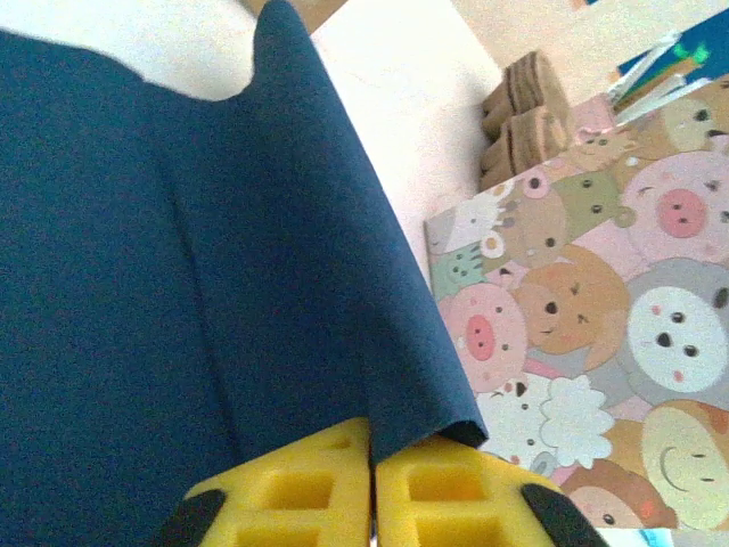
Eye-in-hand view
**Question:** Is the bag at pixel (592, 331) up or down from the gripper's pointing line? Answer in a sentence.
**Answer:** Go down.

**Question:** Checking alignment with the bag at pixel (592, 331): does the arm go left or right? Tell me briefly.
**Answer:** Right, that's it.

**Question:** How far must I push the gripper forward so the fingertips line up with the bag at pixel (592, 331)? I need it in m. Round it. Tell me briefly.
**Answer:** 0.13 m.

